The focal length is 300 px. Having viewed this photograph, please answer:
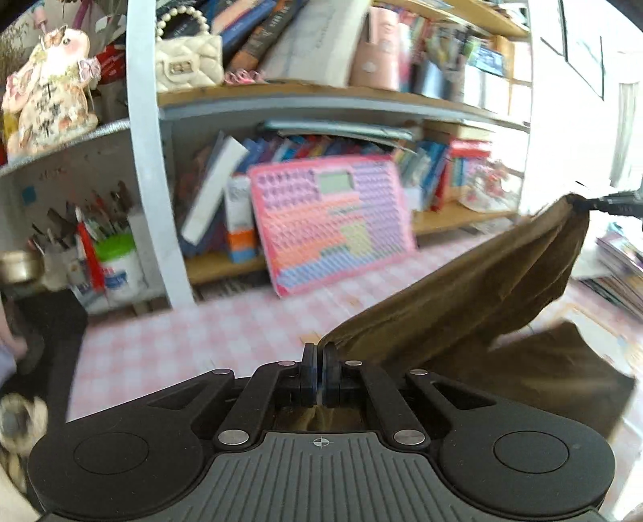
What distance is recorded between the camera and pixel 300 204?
1.581 ft

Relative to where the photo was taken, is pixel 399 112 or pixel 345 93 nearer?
pixel 345 93

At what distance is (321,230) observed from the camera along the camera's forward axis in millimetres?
499

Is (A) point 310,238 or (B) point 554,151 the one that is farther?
(B) point 554,151

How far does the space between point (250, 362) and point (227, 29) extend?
49.9 centimetres

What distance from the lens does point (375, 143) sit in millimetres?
586

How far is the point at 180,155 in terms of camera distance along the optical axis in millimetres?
569

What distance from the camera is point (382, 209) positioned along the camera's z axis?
0.560 metres

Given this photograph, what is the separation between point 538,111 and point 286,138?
718mm

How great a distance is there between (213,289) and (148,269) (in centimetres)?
12.6

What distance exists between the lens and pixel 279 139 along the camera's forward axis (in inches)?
19.18

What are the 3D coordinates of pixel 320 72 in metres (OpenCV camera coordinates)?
(-0.004, -0.297, 0.363)

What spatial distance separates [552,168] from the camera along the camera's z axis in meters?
0.633

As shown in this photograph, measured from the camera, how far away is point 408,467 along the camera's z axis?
0.049 metres

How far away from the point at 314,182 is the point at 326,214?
0.059 metres

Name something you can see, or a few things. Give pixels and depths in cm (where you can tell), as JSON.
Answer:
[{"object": "pink toy keyboard", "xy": [334, 225], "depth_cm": 51.0}, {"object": "pen cup", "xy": [117, 265], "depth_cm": 42.3}, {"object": "pink checked table", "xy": [193, 341], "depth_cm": 38.5}, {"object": "olive-brown garment", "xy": [474, 289]}, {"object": "dark bag", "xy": [48, 321]}]

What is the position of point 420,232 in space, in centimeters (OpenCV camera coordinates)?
(21.4, -9.8, 63.0)
